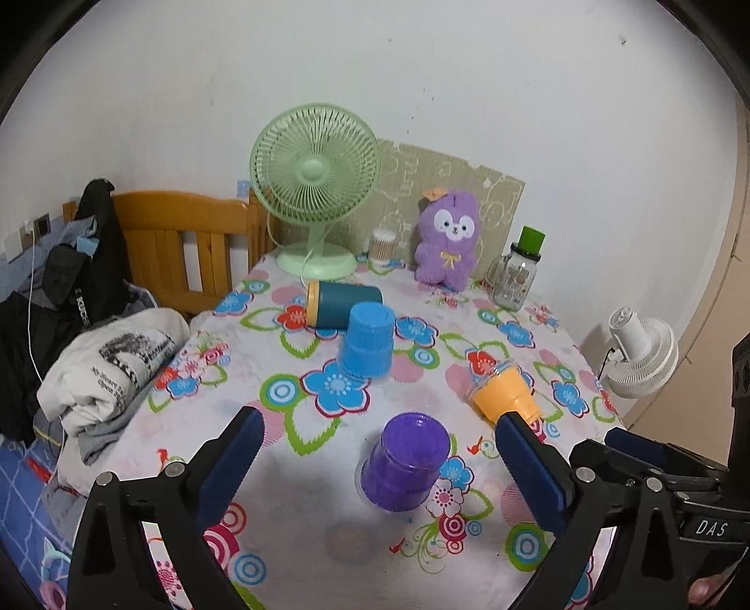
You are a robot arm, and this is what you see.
Query: So how far away from us is the purple plush at (448,244) in this picture? Round it.
Result: 58 cm
Query: Let's figure out how wide the purple plush at (448,244) is. Round it.
Result: 13 cm
Query: Is it the orange cup at (504,397) or the wooden chair at (183,244) that's closer to the camera?
Result: The orange cup
